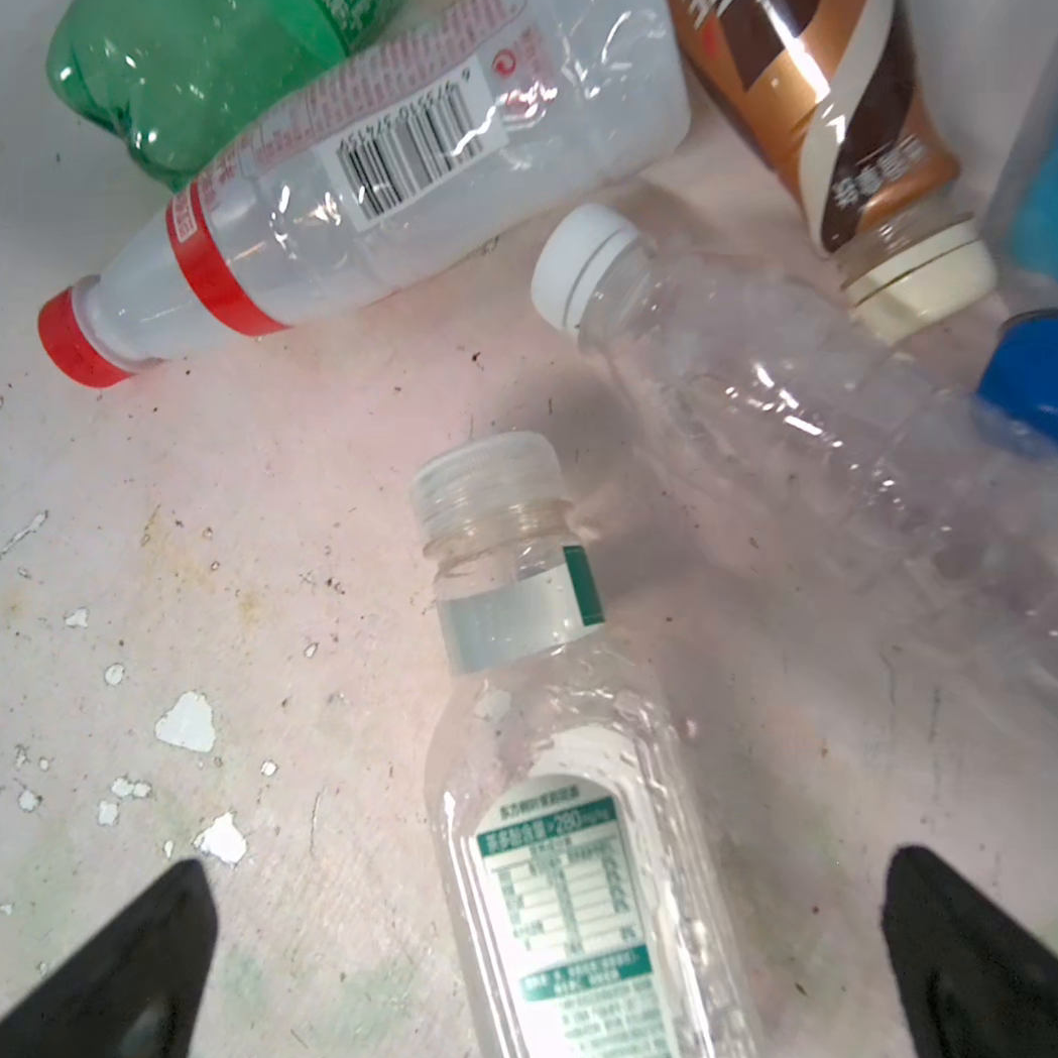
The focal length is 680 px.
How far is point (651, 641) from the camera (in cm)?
19.7
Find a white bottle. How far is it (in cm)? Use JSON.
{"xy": [527, 100], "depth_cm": 15.8}
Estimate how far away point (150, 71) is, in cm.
18.8
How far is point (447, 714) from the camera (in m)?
0.20
